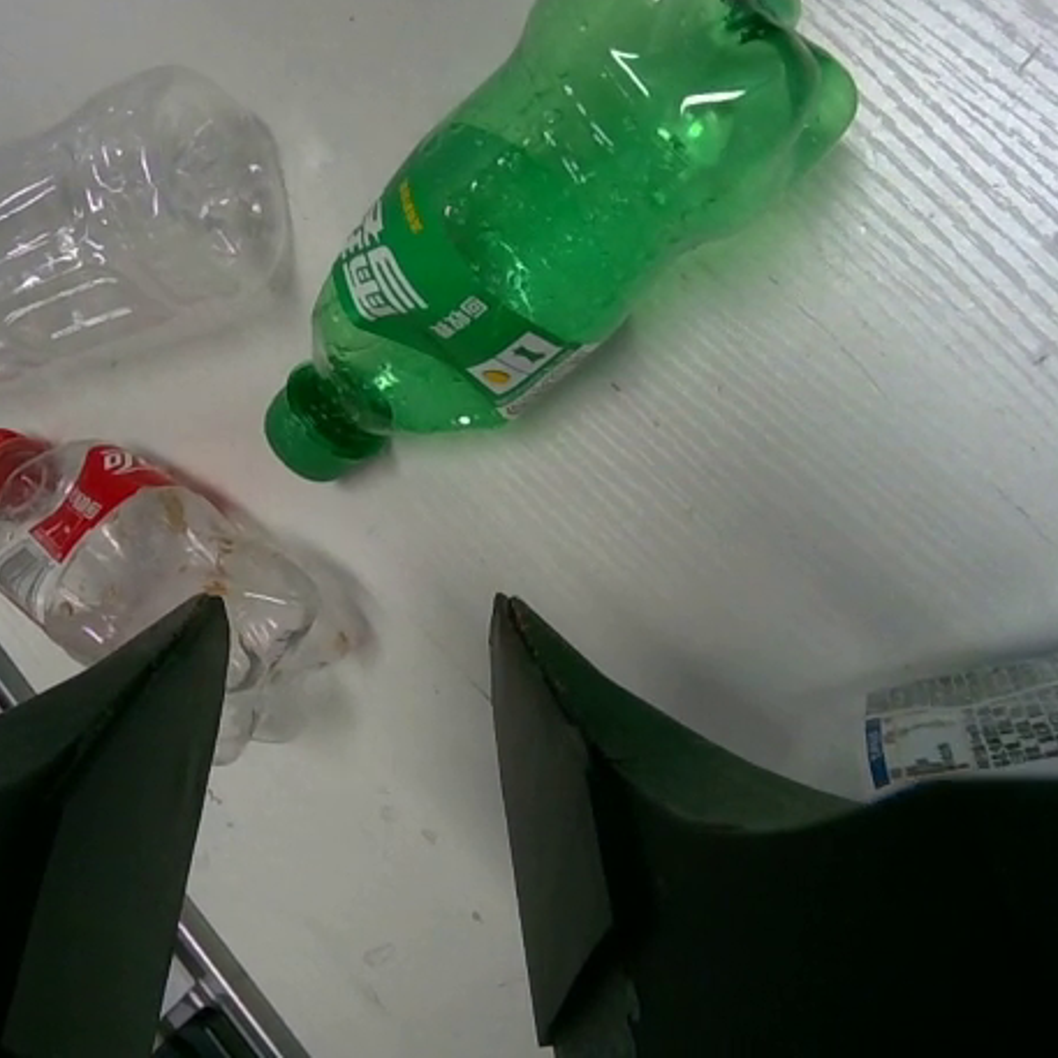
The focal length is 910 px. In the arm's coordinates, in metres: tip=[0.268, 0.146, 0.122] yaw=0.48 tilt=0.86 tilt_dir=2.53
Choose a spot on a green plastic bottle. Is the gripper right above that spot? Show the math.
Green plastic bottle: at (660, 103)
Spot straight below the gripper: (563, 527)
Gap right in the image: about 0.035 m
Gap up in the image: about 0.088 m
Image right, in the arm's axes = (cos(yaw), sin(yaw)) = (cos(0.48), sin(0.48)) = (0.887, 0.462)
Image up, in the arm's axes = (-sin(yaw), cos(yaw)) = (-0.462, 0.887)
Move = gap right * image right + gap up * image up = 0.035 * (0.887, 0.462) + 0.088 * (-0.462, 0.887) = (-0.010, 0.094) m
Goal = tip + move = (0.268, 0.146) + (-0.010, 0.094) = (0.258, 0.240) m
Distance to move = sqrt((-0.010)^2 + 0.094^2) = 0.095 m
Lined up (within 0.02 m)? 0.095 >= 0.02, so no
